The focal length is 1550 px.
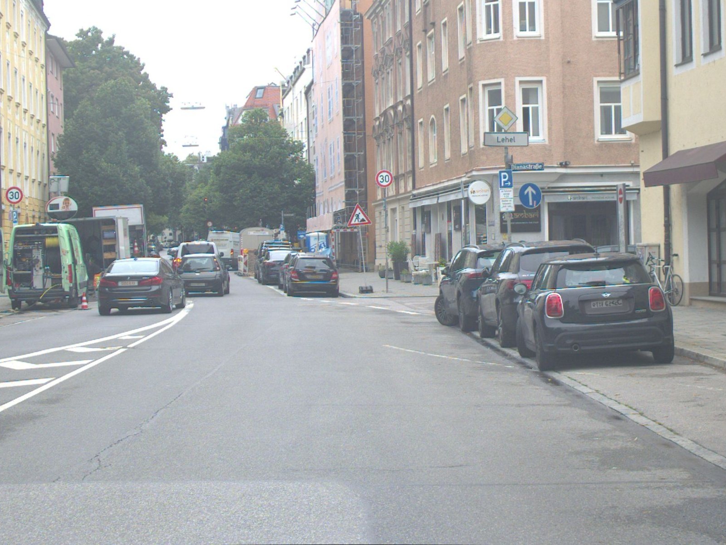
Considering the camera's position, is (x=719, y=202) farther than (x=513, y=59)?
No

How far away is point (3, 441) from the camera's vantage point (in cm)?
1274

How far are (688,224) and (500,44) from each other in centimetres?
1936

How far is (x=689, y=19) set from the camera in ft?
109

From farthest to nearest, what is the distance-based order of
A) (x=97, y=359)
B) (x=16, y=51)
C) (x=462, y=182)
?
(x=16, y=51) → (x=462, y=182) → (x=97, y=359)

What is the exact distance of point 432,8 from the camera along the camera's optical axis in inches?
2687

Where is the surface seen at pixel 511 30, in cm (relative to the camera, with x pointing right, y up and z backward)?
(531, 856, -5553)

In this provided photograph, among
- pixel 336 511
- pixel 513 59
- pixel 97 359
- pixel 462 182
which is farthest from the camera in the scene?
pixel 462 182

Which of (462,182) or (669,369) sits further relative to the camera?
(462,182)

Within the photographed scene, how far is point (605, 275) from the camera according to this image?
19.7 meters

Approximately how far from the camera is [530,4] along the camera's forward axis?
5133 centimetres

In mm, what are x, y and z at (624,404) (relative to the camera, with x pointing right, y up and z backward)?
(2646, -1326, -15760)

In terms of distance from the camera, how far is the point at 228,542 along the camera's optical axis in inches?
329

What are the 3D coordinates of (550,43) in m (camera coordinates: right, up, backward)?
(6.17, 7.49, -51.27)

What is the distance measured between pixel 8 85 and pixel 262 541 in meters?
68.7

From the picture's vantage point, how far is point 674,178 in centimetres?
3192

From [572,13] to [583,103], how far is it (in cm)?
297

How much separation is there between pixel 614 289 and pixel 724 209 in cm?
1408

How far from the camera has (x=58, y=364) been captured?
21441 mm

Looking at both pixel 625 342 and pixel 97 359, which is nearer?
pixel 625 342

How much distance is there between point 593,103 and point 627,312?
110ft

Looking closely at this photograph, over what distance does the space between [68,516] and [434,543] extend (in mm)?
2327

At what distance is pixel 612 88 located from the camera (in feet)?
171
